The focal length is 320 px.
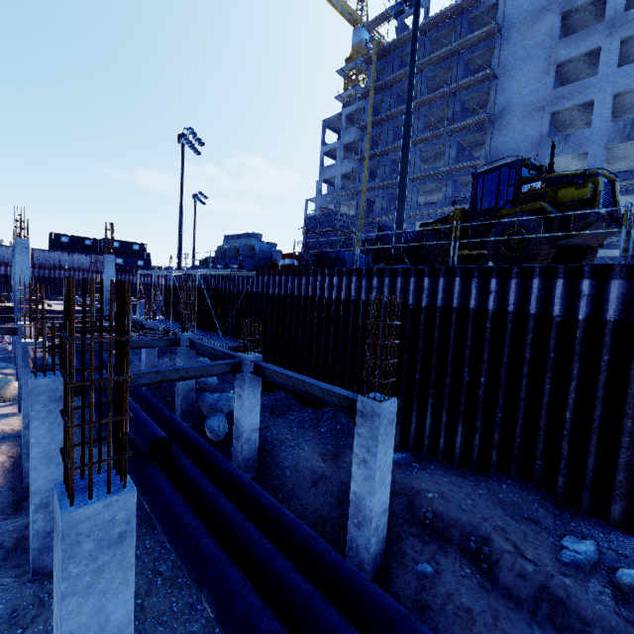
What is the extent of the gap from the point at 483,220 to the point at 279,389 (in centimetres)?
1170

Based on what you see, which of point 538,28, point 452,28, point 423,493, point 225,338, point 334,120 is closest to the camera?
point 423,493

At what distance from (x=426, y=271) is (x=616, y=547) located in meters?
7.79

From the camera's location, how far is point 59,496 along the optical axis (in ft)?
10.1

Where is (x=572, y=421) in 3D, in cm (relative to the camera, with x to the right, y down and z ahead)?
(620, 254, 770)

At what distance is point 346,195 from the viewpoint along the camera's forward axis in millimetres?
43062

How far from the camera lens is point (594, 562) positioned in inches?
250

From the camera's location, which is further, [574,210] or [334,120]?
[334,120]

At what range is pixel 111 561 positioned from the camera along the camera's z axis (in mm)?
3166

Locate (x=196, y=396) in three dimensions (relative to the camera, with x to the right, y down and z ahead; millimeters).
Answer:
(-6330, 4194, 16672)

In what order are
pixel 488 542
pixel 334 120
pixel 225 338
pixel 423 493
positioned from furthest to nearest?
pixel 334 120 > pixel 225 338 > pixel 423 493 > pixel 488 542

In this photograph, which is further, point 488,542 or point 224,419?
point 224,419

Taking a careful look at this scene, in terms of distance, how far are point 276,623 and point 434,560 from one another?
384cm

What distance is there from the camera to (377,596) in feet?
17.2

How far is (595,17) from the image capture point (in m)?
27.5

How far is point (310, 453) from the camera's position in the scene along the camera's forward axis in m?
10.9

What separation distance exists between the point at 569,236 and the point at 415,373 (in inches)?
251

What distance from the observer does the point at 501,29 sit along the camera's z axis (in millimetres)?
29734

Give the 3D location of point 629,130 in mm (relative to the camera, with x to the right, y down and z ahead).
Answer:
(23539, -14064, 23875)

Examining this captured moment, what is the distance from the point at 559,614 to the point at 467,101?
1637 inches

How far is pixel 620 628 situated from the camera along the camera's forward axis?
16.9ft

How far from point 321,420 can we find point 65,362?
10964 mm
